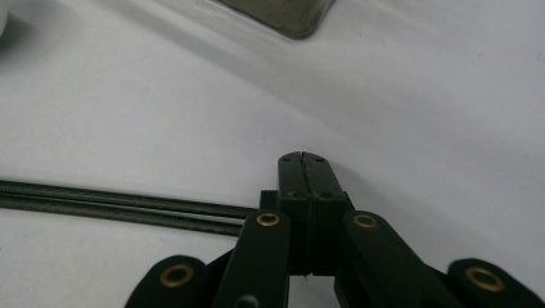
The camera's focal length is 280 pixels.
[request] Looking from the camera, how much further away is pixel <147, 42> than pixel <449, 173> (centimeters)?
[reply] about 2.0 centimeters
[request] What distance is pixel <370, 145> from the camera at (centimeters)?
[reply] about 11.4 centimeters
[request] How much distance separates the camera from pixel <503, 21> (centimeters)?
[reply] about 13.7 centimeters
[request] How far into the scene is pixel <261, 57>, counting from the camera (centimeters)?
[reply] about 12.7 centimeters
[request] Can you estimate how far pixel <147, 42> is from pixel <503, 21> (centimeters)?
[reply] about 17.3 centimeters
